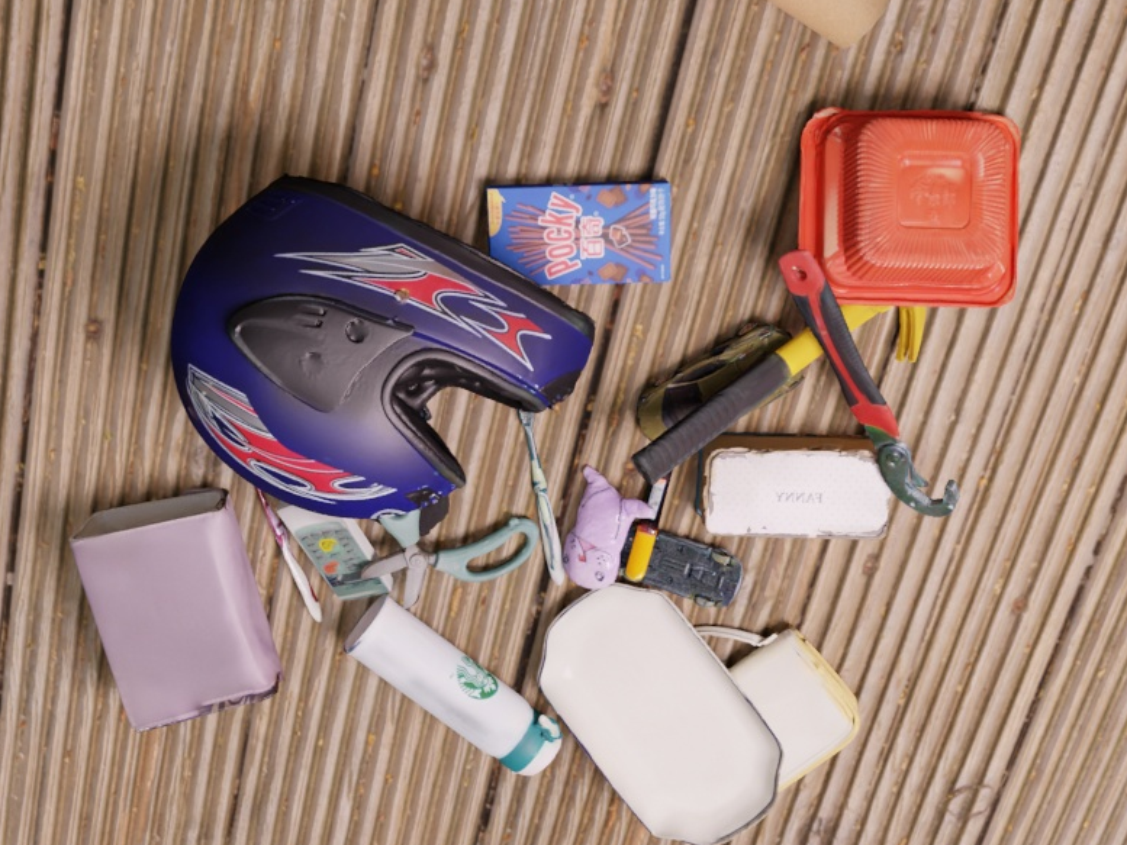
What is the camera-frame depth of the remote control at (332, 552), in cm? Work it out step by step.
Opposite edges: (284, 504), (352, 600)
Actual size parallel to the image plane ≈ 10.8 cm
Size in pixels = sqrt((352 - 284)^2 + (600 - 504)^2) = 118 px
Focal length ≈ 1330 px
Distance from the camera = focal length * actual size / size in pixels = 1330 * 10.8 / 118 = 121.7 cm
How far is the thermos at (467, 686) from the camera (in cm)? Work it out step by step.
Opposite edges: (360, 618), (552, 760)
Actual size parallel to the image plane ≈ 22.8 cm
Size in pixels = sqrt((552 - 360)^2 + (760 - 618)^2) = 239 px
Distance from the camera = focal length * actual size / size in pixels = 1330 * 22.8 / 239 = 126.9 cm
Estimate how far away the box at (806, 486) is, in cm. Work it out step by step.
Opposite edges: (699, 490), (892, 494)
Actual size parallel to the image plane ≈ 17.5 cm
Size in pixels = sqrt((892 - 699)^2 + (494 - 490)^2) = 193 px
Distance from the camera = focal length * actual size / size in pixels = 1330 * 17.5 / 193 = 120.6 cm
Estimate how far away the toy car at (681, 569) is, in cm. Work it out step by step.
Opposite edges: (624, 546), (740, 585)
Actual size parallel to the image plane ≈ 11.4 cm
Size in pixels = sqrt((740 - 624)^2 + (585 - 546)^2) = 122 px
Distance from the camera = focal length * actual size / size in pixels = 1330 * 11.4 / 122 = 124.3 cm
